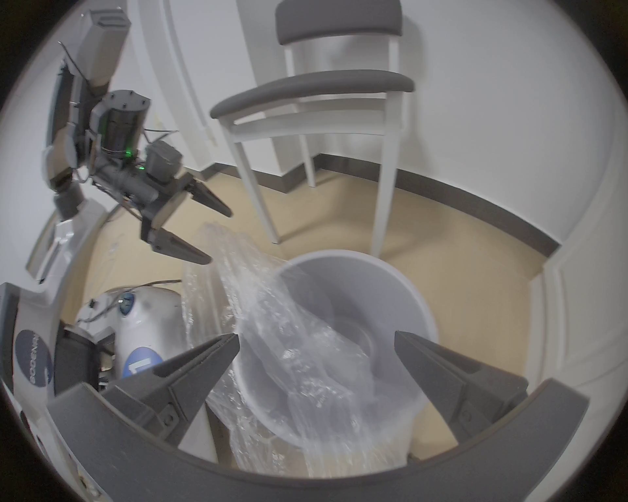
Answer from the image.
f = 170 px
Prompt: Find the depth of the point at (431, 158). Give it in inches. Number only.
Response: 20.3

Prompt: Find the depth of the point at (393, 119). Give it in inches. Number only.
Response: 7.6

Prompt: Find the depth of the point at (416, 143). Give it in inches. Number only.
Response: 20.3

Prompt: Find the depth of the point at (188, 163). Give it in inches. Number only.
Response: 43.0

